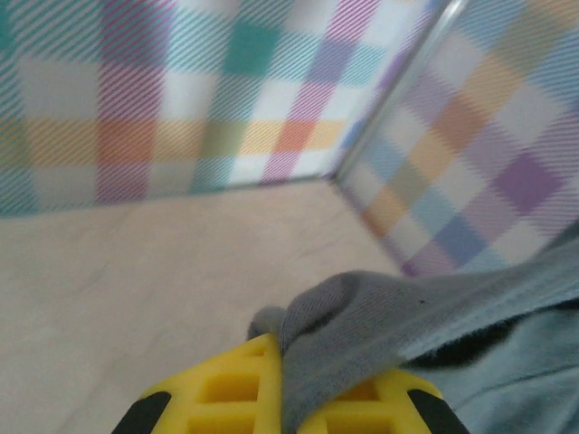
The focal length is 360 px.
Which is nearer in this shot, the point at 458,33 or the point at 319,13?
the point at 319,13

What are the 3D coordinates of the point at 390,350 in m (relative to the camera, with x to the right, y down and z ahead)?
(0.020, 0.024, 0.065)

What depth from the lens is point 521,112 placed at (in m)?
0.628

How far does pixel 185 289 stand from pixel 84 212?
0.718ft

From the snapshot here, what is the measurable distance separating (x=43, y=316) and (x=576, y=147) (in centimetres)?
84.0

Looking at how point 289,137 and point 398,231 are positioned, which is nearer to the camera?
point 289,137

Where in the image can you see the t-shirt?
(362, 334)

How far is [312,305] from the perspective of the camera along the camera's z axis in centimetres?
8.5

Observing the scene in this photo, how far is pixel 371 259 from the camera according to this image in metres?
0.791

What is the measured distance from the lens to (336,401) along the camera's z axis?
6.0 cm

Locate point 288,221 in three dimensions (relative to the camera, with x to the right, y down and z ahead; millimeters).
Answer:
(8, 6, 771)

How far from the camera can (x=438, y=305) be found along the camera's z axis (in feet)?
0.231

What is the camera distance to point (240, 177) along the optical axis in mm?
785

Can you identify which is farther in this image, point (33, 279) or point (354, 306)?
point (33, 279)

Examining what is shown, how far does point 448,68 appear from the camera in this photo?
2.352ft

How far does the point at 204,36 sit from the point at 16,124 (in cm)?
27.8

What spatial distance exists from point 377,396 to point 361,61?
73.9 centimetres

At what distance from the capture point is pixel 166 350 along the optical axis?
498 millimetres
